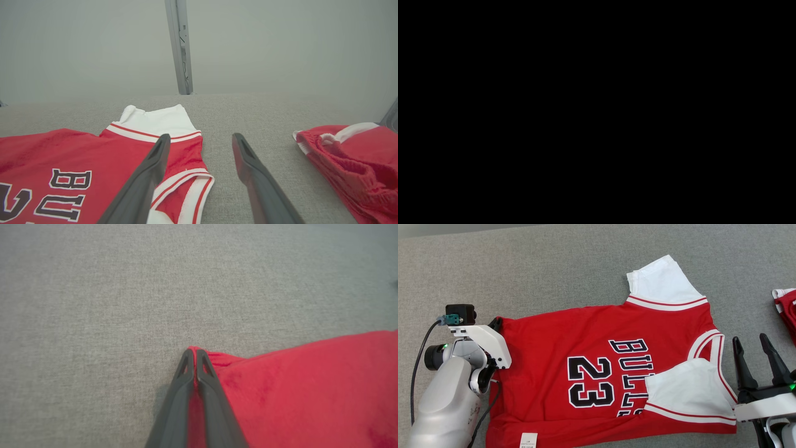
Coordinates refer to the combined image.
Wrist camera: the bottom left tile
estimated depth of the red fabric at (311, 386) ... 4.1 in.
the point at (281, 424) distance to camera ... 3.6 in.
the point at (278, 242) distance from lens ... 7.3 in.
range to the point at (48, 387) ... 3.4 in.
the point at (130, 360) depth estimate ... 4.0 in.
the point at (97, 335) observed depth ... 4.1 in.
